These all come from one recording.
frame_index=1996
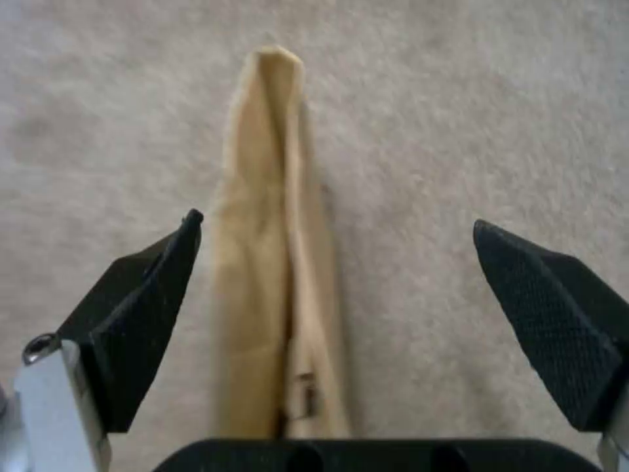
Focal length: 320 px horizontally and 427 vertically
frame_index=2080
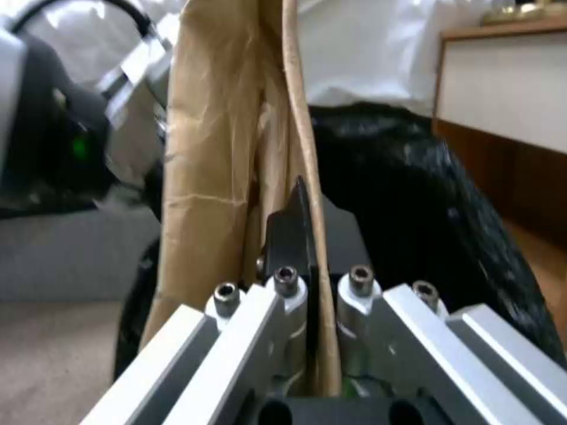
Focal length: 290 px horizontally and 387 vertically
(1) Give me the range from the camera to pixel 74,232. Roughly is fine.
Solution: 593 mm.
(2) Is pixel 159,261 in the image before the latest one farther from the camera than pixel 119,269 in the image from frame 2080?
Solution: No.
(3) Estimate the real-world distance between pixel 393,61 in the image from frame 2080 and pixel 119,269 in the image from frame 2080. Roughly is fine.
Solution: 697 mm.
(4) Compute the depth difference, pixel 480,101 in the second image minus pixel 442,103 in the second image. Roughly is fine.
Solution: -101 mm.
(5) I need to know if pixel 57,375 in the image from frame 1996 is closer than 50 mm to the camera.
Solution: No.
